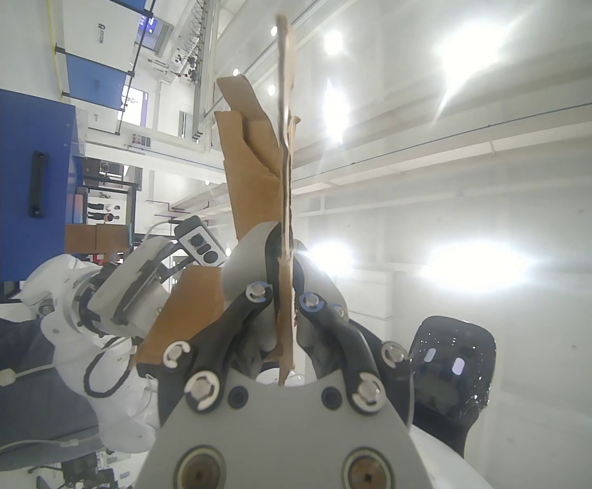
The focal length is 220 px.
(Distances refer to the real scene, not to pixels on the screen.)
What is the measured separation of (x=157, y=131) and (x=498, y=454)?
939.3cm

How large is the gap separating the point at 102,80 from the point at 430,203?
21.238 ft

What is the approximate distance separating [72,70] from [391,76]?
5.485 meters

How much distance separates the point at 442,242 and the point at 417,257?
0.590 m

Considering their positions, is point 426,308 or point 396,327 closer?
point 426,308

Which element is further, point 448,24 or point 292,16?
point 292,16

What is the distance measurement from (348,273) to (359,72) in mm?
4507

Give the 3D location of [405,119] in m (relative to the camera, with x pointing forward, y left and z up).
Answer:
(4.245, -2.329, 2.451)

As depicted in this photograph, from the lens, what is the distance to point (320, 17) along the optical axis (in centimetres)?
379.7

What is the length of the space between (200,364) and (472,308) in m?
5.025

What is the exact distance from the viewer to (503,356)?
307.3 centimetres

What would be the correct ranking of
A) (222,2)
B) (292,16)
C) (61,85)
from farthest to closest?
(222,2) → (292,16) → (61,85)

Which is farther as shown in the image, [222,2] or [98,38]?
[222,2]

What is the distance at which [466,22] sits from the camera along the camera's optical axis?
9.426 ft

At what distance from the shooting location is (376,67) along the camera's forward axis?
4003mm

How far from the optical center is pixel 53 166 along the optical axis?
45.5 cm

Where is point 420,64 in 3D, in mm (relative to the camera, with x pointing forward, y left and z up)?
(3568, -2269, 3072)

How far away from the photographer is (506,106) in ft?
10.456

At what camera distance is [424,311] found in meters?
4.437

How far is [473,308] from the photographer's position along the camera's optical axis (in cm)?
371.4

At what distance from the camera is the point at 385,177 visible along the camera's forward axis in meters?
4.966

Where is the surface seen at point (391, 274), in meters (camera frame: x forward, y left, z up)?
(5.040, -2.392, -0.683)

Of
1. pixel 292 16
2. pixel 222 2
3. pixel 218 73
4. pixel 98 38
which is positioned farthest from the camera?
pixel 218 73
